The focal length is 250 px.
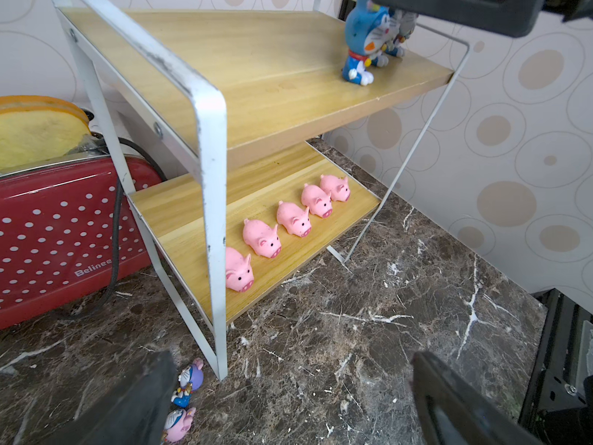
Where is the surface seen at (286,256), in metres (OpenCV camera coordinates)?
(-0.012, 0.037, 0.292)

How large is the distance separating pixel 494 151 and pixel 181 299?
689 millimetres

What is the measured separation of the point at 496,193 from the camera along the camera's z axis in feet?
1.906

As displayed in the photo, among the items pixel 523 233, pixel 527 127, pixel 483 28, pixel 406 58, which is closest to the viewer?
pixel 483 28

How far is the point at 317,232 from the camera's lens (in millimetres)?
324

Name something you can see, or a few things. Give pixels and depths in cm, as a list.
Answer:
- small cartoon figurines (360,46): 16.5 cm

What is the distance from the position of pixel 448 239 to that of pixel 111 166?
2.206 ft

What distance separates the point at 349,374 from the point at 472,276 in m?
0.363

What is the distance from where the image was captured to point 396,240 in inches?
22.46

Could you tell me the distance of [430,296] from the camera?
19.34 inches

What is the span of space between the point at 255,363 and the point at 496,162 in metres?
0.624

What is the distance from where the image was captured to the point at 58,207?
27.3cm

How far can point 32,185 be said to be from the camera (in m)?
0.252

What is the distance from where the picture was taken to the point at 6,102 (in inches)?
10.23

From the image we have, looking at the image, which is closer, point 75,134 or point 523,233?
point 75,134

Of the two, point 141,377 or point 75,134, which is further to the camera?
point 75,134

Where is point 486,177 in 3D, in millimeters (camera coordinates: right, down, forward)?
(437, -97, 582)

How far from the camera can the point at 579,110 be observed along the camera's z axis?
44.5 centimetres
